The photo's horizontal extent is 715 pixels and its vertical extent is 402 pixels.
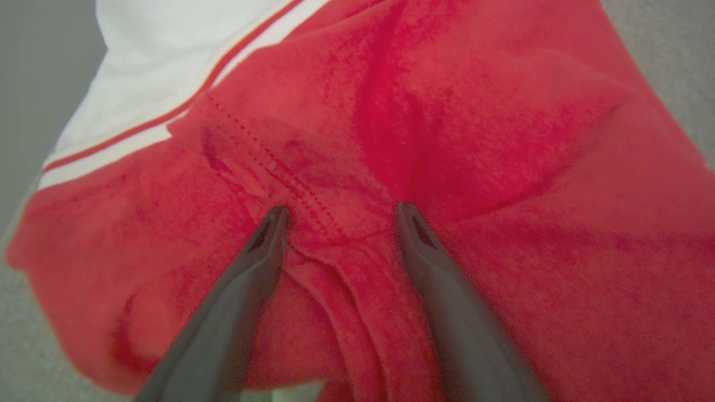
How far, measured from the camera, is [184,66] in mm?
125

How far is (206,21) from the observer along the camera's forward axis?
12.8cm

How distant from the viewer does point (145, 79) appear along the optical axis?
125mm

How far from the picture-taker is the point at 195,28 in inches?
5.04

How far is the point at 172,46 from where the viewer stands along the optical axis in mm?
128

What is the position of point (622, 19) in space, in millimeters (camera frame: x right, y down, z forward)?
(132, -86, 126)

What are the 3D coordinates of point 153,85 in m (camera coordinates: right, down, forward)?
(-0.093, -0.049, 0.123)

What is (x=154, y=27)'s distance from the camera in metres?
0.129

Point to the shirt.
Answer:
(503, 168)

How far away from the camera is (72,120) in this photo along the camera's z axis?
0.122 m

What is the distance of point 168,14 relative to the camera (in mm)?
130
